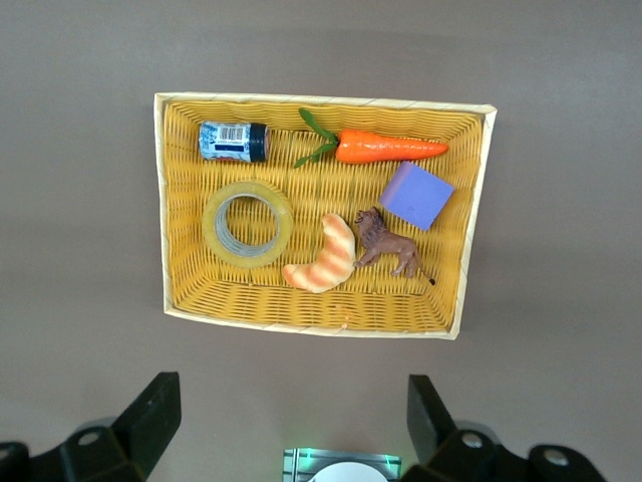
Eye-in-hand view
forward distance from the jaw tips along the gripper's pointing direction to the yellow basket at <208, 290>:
37 cm
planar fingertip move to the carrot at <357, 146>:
6 cm right; 14 cm up
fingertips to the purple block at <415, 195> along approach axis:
30 cm
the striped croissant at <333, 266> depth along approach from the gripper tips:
34 cm
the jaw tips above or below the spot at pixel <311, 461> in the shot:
above
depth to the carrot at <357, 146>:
47 cm
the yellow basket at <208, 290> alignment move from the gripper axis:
15 cm left; 5 cm down
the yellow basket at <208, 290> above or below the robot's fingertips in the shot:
above
